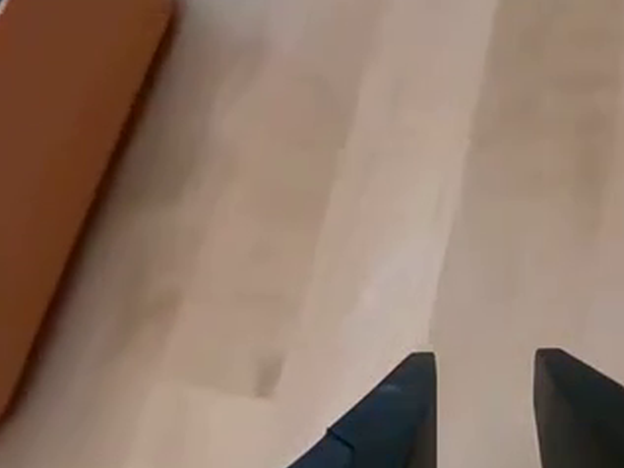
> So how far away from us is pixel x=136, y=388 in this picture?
The camera is 231 mm from pixel x=136, y=388.
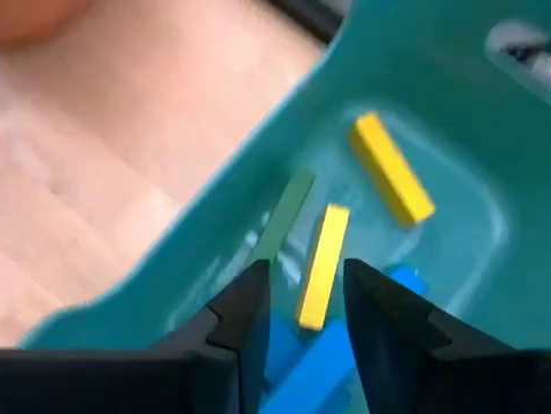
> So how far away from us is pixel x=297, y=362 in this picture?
The camera is 208 mm from pixel x=297, y=362.
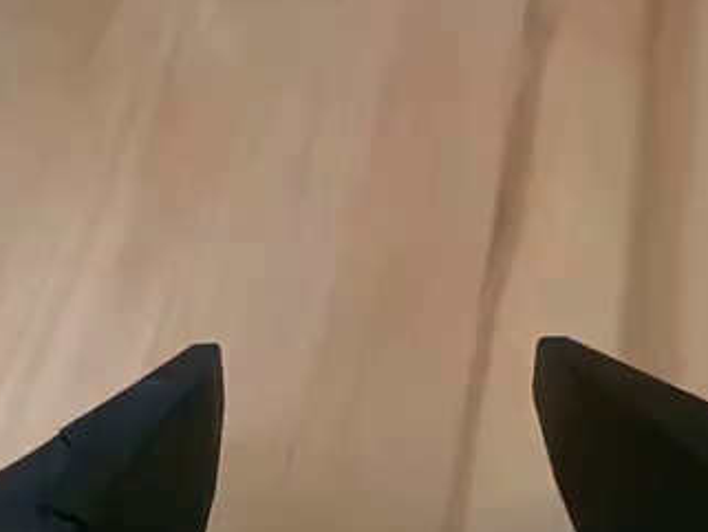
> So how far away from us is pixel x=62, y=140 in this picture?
The camera is 212 mm from pixel x=62, y=140.
